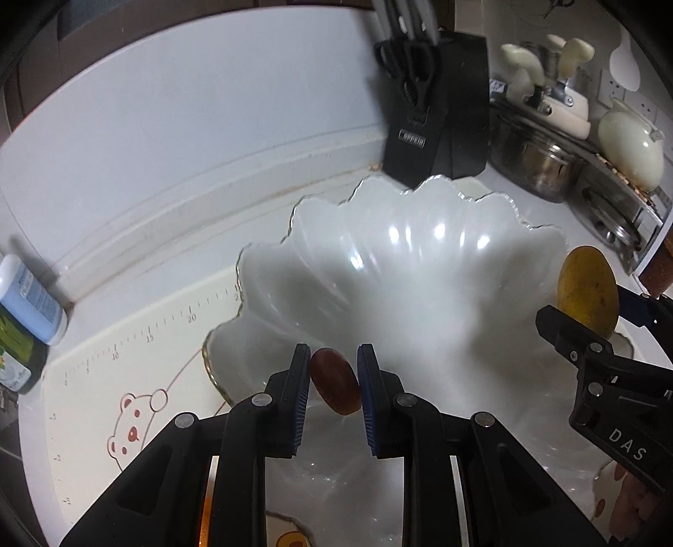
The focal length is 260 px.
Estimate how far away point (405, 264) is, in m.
0.211
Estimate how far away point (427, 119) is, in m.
0.246
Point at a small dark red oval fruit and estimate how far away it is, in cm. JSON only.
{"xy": [332, 377], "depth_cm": 10.8}
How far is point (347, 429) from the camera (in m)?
0.140
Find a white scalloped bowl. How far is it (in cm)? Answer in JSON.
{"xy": [435, 276], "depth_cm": 20.8}
